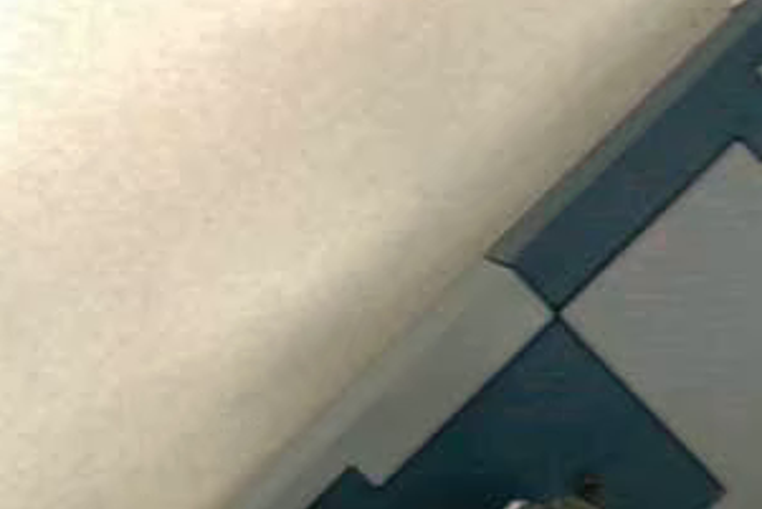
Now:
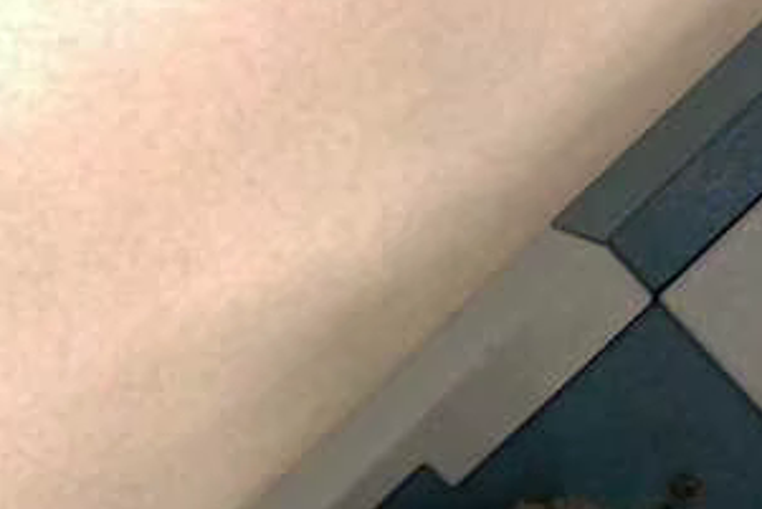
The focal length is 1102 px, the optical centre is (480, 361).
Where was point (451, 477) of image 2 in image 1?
[376, 477]
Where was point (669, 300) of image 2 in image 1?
[569, 316]
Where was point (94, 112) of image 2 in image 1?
[62, 156]
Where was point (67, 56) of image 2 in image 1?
[36, 105]
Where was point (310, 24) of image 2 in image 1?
[261, 74]
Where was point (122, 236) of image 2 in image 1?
[87, 271]
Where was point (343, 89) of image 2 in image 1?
[292, 134]
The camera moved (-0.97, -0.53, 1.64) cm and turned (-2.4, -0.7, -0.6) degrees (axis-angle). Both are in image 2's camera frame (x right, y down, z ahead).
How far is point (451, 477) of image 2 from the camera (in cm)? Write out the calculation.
In image 1: (376, 477)
Lens distortion: small
Without the rotation = (376, 477) rotated by (2.4, 0.7, 0.6) degrees = (389, 429)
Disparity in x = 389 - 451 = -62 px
Pixels from centre = 389 - 480 = -91 px
Depth = (focal length · move right - pixels from centre · move ahead) / disparity = (1102 · (-0.97) - (-91) · 1.64) / (-62) = (-1068.94 - (-149.24)) / (-62) = -919.7 / (-62) = 14.8 cm
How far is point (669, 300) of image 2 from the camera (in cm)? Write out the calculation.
In image 1: (569, 316)
Lens distortion: small
Without the rotation = (569, 316) rotated by (2.4, 0.7, 0.6) degrees = (584, 271)
Disparity in x = 584 - 669 = -85 px
Pixels from centre = 584 - 480 = 104 px
Depth = (focal length · move right - pixels from centre · move ahead) / disparity = (1102 · (-0.97) - 104 · 1.64) / (-85) = (-1068.94 - 170.56) / (-85) = -1239.5 / (-85) = 14.6 cm
